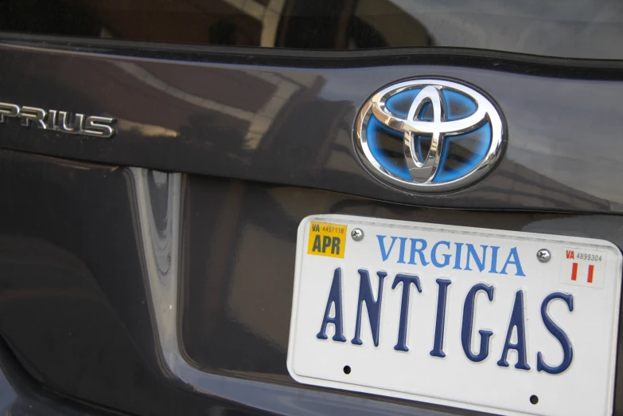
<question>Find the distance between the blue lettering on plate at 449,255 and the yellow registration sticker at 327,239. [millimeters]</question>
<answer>121</answer>
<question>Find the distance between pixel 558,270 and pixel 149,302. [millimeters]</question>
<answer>409</answer>
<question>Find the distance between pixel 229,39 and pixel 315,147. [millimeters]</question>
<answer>159</answer>
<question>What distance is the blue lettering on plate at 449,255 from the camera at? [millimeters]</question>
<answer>1018</answer>
